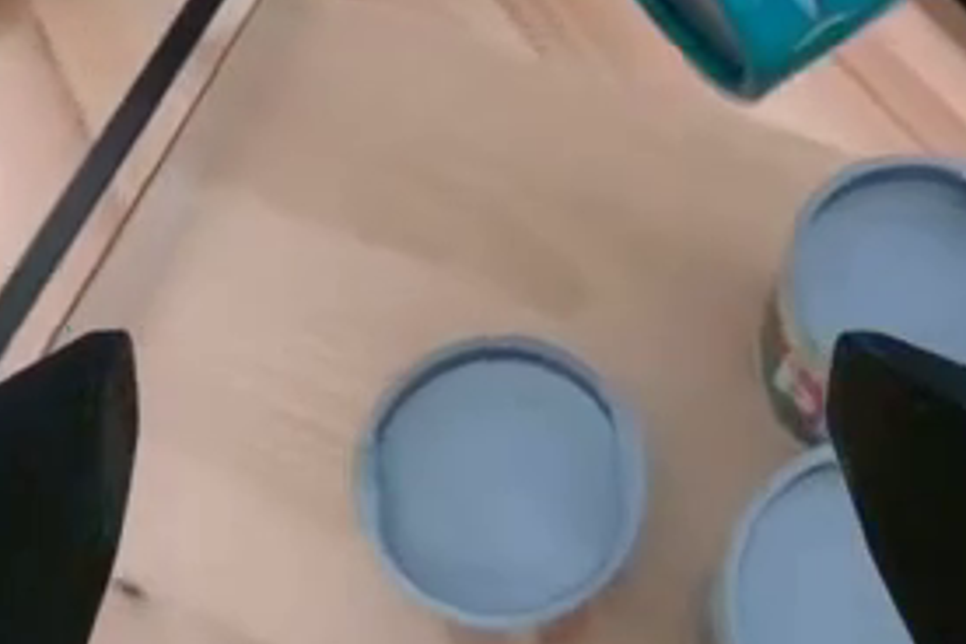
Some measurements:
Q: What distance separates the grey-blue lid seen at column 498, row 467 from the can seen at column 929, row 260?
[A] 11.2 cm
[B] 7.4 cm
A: A
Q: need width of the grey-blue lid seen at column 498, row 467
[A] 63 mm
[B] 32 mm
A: A
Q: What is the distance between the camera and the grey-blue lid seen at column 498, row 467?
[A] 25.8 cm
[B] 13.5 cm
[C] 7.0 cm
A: A
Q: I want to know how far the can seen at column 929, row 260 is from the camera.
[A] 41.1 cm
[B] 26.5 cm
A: B
